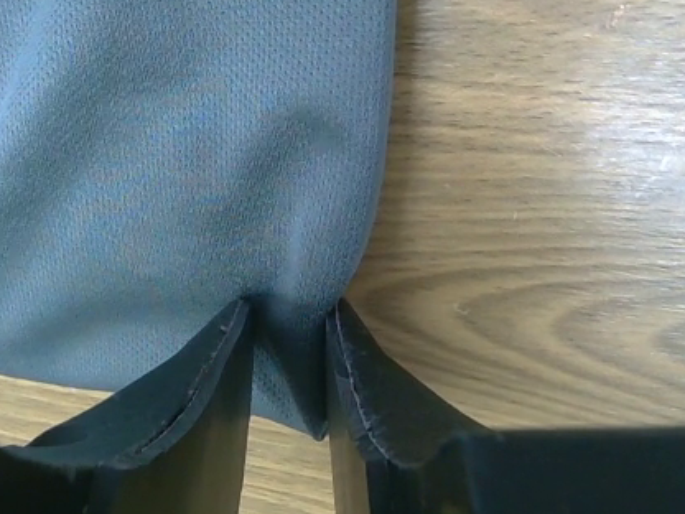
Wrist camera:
> Is pixel 37,226 more than 61 millimeters from where the picture was taken?
yes
> Pixel 369,170 — depth? I need it in mm. Reply in plain English.
I'd estimate 128 millimeters.
> Between pixel 323,353 and pixel 265,392, how far is it? I need it in mm. Reply in plain English.
That's roughly 21 millimeters.
> In this picture, how far from the camera is pixel 229,294? I need it in mm. Reply in plain English.
That's 149 millimeters.
> Of pixel 265,392 and pixel 292,145, which sits deeper in the scene? Reply in plain English.
Pixel 265,392 is the farther one.
